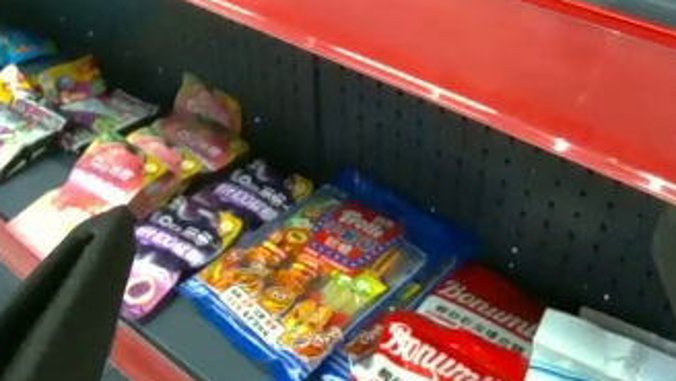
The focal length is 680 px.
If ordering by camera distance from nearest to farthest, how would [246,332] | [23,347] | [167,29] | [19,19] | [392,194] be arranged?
1. [23,347]
2. [246,332]
3. [392,194]
4. [167,29]
5. [19,19]

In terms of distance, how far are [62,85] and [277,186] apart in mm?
395

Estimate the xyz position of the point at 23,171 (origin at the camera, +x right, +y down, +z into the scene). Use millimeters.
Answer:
(-375, -21, 818)

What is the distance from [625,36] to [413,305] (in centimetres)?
46.4

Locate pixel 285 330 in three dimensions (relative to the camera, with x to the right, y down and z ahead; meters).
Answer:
(-0.045, 0.120, 0.576)

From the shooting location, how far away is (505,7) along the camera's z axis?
0.20 m

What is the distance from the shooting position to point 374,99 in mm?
687

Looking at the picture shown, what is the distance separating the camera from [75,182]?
2.498ft

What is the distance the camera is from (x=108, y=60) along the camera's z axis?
40.31 inches

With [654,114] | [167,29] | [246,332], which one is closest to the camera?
[654,114]

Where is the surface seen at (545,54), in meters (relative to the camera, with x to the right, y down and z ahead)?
(0.058, -0.037, 0.194)

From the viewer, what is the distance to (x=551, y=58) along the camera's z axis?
193 mm

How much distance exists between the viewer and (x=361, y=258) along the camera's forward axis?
2.115 ft

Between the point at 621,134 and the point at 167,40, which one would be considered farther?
the point at 167,40

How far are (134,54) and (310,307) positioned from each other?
53.7 centimetres

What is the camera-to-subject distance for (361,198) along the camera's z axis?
2.345 feet

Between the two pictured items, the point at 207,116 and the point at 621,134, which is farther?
the point at 207,116

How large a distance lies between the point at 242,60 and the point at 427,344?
0.42 meters

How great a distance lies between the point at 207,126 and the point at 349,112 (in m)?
0.24

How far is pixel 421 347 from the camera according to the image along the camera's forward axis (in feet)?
1.78

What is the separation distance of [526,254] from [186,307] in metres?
0.32

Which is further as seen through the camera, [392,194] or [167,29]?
[167,29]

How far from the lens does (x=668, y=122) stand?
0.588 ft
